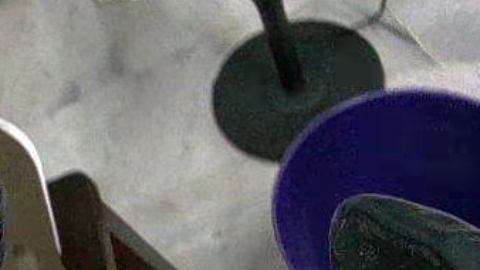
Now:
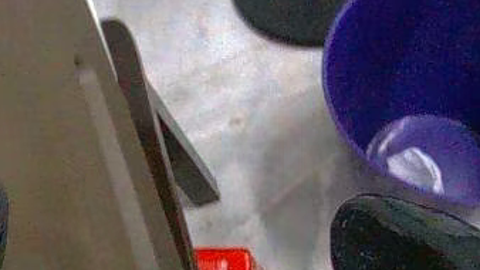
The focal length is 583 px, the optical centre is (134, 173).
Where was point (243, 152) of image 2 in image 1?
[225, 264]
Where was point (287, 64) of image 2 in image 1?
[263, 179]
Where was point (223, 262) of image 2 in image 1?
out of view
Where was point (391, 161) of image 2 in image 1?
out of view
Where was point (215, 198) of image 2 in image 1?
out of view
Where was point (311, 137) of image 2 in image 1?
hidden
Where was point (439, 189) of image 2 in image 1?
out of view
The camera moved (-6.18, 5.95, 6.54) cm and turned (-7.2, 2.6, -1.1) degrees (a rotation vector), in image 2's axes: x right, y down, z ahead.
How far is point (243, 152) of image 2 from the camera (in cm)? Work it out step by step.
In image 1: (225, 264)
Lens distortion: small
With the camera's turn undone = (225, 264) rotated by (7.2, -2.6, 1.1) degrees = (196, 191)
Disparity in x = 196 - 243 = -47 px
Pixels from centre = 196 - 134 = 62 px
Depth = (focal length · move right - pixels from centre · move ahead) / disparity = (583 · (-6.18) - 62 · 6.54) / (-47) = (-3602.94 - 405.48) / (-47) = -4008.42 / (-47) = 85.3 cm
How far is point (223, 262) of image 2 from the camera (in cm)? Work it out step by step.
In image 1: out of view, so can't triangulate
Depth by eye ≈ 70.1 cm
